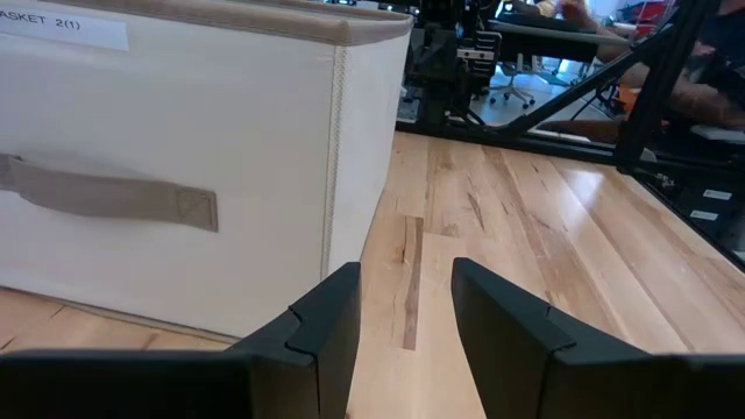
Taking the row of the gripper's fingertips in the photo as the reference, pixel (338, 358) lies below it.
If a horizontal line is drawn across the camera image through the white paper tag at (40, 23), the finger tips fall below it.
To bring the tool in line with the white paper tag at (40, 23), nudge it left.
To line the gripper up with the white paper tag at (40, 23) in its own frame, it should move 171 millimeters left and 79 millimeters up.
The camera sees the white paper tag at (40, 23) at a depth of 178 millimeters.
